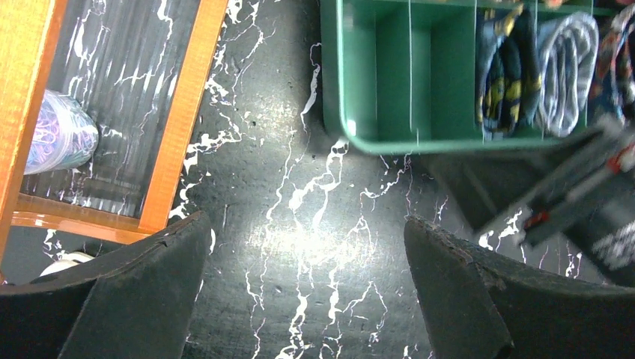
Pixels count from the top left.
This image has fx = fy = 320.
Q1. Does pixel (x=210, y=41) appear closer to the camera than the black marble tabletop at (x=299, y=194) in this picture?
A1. Yes

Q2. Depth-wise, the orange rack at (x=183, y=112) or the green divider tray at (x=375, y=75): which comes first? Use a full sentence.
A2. Comparing the orange rack at (x=183, y=112) with the green divider tray at (x=375, y=75), the nearer to the camera is the orange rack.

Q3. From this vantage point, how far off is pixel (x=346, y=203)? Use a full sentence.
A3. The photo places pixel (x=346, y=203) at a depth of 32.5 centimeters.

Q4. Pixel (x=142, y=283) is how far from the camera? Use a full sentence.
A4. The distance from the camera to pixel (x=142, y=283) comes out to 9.0 centimeters.

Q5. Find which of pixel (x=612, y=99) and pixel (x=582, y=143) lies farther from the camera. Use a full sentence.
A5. Seen from the camera, of pixel (x=612, y=99) and pixel (x=582, y=143) the further one is pixel (x=612, y=99).

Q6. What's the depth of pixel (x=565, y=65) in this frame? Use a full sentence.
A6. Pixel (x=565, y=65) lies at roughly 28.5 centimeters from the camera.

